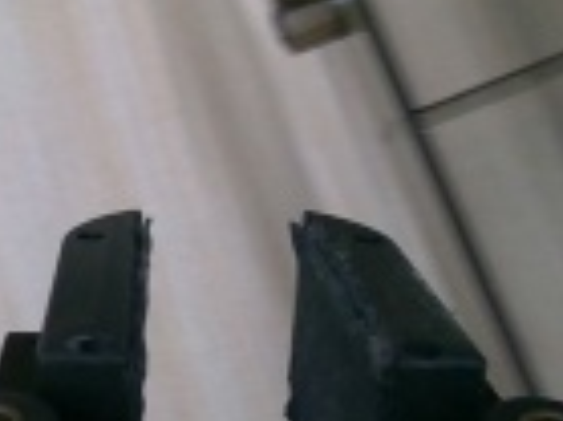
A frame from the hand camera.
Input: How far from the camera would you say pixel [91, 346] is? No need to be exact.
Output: Maybe 0.07 m.
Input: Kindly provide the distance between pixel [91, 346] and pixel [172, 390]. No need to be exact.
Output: 0.11 m or so.
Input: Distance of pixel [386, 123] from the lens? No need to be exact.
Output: The camera is 0.20 m from pixel [386, 123].
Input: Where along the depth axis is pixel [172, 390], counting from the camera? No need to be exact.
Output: 0.18 m or so.
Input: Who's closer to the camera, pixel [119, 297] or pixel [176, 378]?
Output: That's pixel [119, 297].
